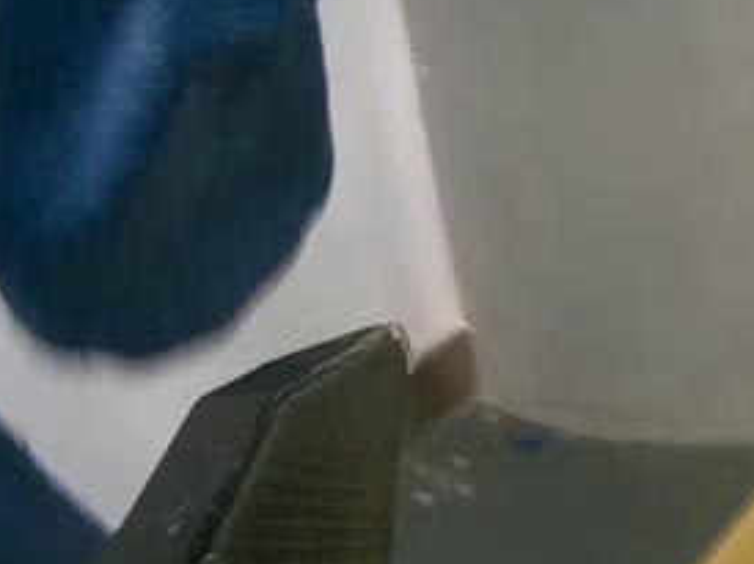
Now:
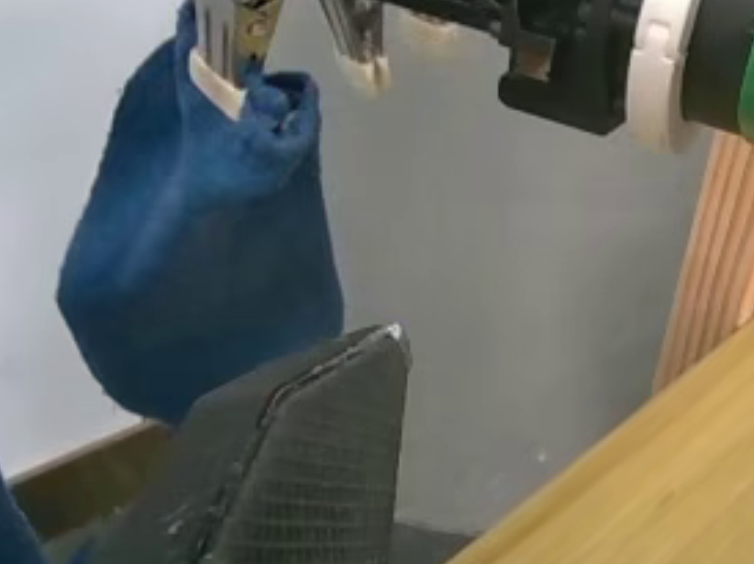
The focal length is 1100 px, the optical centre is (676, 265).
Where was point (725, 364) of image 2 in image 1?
out of view
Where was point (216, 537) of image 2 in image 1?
on the gripper
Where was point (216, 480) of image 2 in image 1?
on the gripper
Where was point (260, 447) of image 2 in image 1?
on the gripper
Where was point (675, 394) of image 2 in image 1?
out of view
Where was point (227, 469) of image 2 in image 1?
on the gripper
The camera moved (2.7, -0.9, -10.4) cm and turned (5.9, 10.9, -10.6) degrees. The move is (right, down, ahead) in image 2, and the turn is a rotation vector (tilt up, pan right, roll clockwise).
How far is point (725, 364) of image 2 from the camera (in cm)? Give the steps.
In image 1: out of view, so can't triangulate
Estimated depth ≈ 54.2 cm
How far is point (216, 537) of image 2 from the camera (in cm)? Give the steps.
In image 1: it moves with the camera, so can't triangulate
Estimated depth ≈ 6.8 cm
